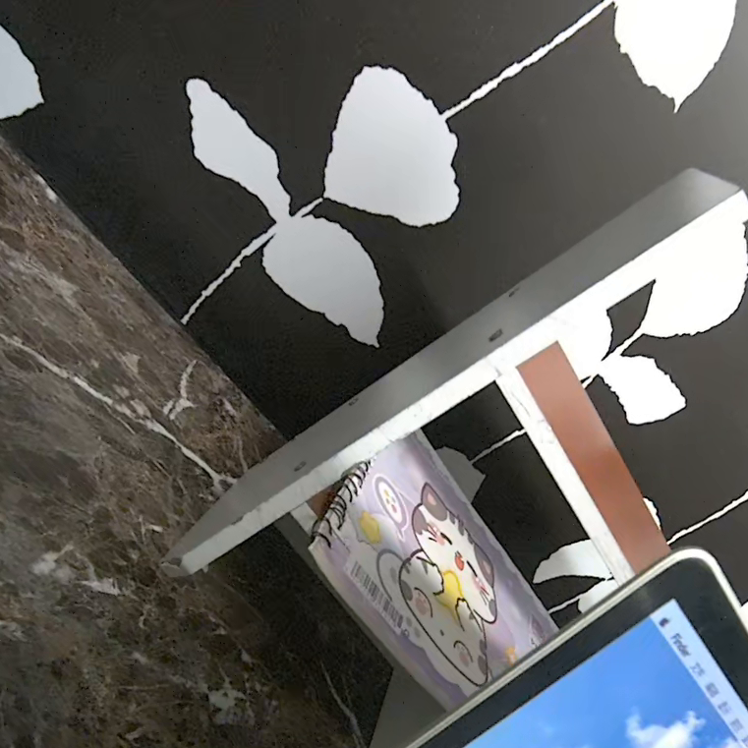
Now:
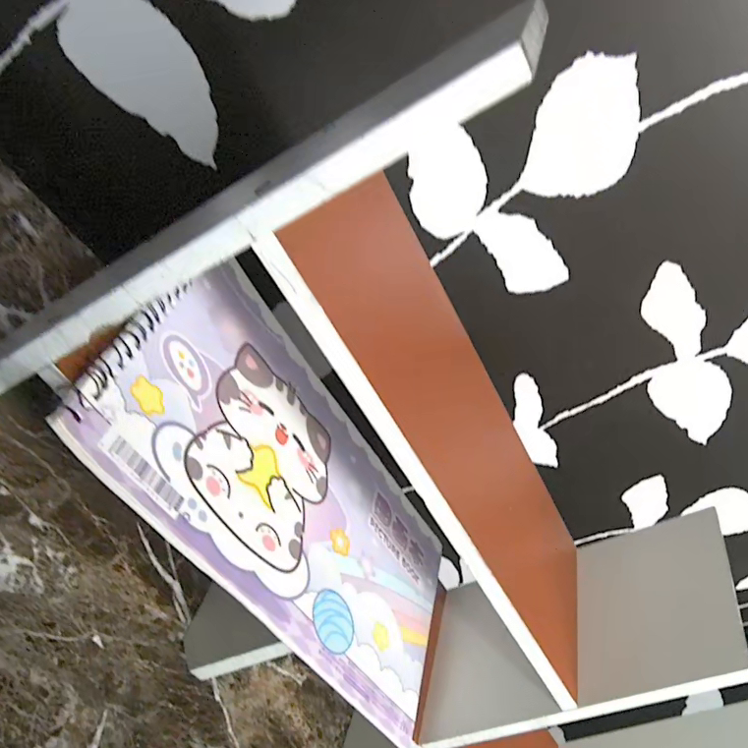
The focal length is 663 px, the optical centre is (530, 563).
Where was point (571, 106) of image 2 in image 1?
[685, 260]
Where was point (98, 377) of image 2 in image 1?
[338, 511]
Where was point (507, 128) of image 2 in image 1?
hidden
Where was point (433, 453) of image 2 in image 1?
[632, 551]
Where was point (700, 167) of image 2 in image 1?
out of view
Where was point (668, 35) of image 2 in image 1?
out of view
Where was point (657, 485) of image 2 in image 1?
out of view
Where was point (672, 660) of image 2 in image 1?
out of view
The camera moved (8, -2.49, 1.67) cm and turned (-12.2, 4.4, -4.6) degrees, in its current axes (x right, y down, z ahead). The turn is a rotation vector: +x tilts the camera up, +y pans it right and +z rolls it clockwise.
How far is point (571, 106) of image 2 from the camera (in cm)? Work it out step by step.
Same point in image 1: (685, 260)
Lens distortion: small, but non-square pixels can throw off triangulation
Depth by eye ≈ 46.1 cm
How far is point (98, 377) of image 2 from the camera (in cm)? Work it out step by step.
Same point in image 1: (338, 511)
Lens distortion: small, but non-square pixels can throw off triangulation
Depth by eye ≈ 30.6 cm
